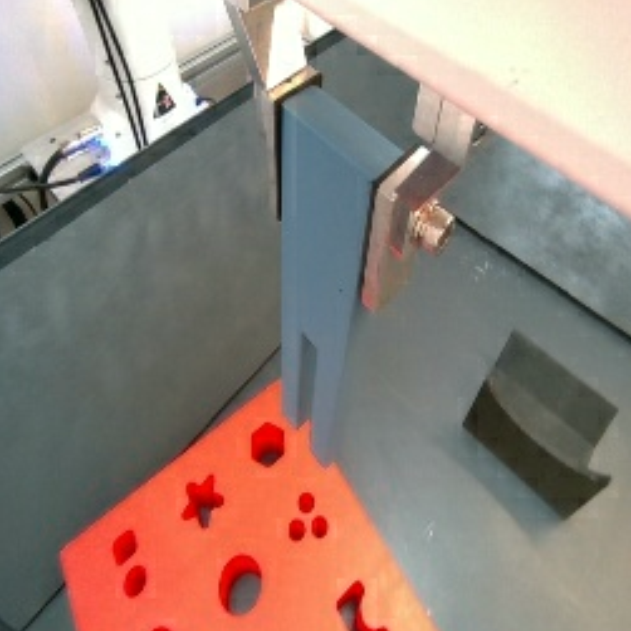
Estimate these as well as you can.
> Depth reading at the surface at column 209, row 501?
Approximately 36.9 centimeters.
> Which sits further from the lens, the board @ column 121, row 531 or the surface at column 81, row 119?
The surface at column 81, row 119.
> What depth would a depth sensor at the camera report for the surface at column 13, row 142?
Approximately 64.1 centimeters.
> Which is further off, the surface at column 325, row 184 or the surface at column 556, row 219?
The surface at column 556, row 219.
